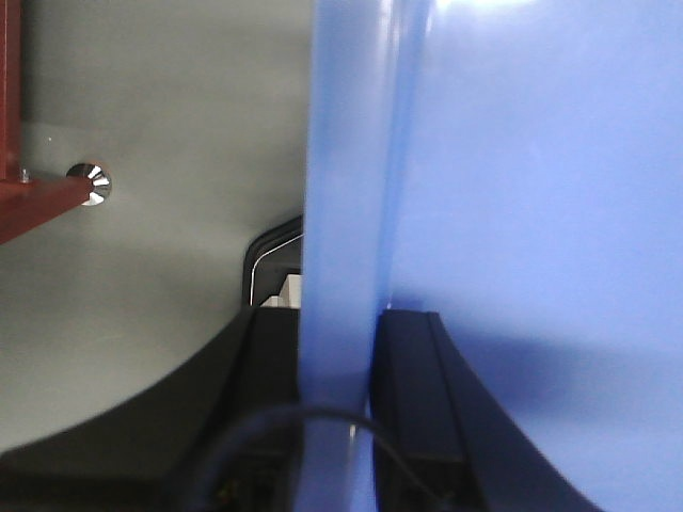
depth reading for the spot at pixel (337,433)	10.6 cm
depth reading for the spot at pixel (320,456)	10.6 cm
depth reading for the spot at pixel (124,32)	106.5 cm
